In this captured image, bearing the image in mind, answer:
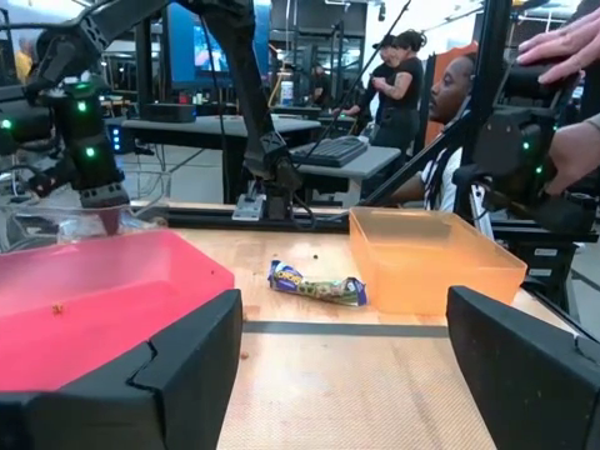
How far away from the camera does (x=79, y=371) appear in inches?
14.34

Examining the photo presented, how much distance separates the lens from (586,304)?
2.508 m

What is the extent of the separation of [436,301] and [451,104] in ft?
3.388

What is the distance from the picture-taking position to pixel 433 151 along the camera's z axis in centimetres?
74.5

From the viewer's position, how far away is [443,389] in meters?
0.365

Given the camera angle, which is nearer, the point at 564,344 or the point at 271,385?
the point at 564,344

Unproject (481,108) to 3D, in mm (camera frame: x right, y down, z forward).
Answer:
(326, -209, 719)

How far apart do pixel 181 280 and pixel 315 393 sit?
23.8cm

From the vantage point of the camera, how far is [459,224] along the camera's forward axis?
67.0 cm

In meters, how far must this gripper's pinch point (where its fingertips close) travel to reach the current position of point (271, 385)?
0.283

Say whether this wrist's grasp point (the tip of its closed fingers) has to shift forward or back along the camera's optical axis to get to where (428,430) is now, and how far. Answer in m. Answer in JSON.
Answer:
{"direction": "forward", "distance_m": 0.210}

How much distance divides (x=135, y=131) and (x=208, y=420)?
133.6cm

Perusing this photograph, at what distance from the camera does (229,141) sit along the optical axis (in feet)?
3.783

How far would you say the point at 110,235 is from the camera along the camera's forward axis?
53.1 cm

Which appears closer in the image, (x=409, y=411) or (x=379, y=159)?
(x=409, y=411)

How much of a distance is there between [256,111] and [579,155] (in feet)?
1.562

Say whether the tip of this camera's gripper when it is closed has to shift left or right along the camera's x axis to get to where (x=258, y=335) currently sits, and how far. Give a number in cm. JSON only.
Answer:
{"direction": "left", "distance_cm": 5.6}

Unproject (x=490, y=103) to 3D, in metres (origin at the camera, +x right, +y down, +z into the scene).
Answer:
(0.340, -0.217, 0.715)

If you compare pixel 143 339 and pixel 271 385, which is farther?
pixel 143 339

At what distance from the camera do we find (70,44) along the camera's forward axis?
18.77 inches

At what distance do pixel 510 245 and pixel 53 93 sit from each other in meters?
0.808

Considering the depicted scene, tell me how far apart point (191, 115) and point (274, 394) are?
1.120 meters

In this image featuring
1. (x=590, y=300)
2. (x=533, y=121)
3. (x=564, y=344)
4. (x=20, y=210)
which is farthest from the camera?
(x=590, y=300)

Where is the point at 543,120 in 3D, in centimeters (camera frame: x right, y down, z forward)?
(23.1, -9.9, 38.0)

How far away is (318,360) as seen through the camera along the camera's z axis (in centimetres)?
39.9

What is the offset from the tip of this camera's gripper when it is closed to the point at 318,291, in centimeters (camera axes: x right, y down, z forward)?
(1.2, 6.4, 40.1)

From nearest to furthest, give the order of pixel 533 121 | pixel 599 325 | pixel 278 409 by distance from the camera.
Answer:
pixel 278 409 < pixel 533 121 < pixel 599 325
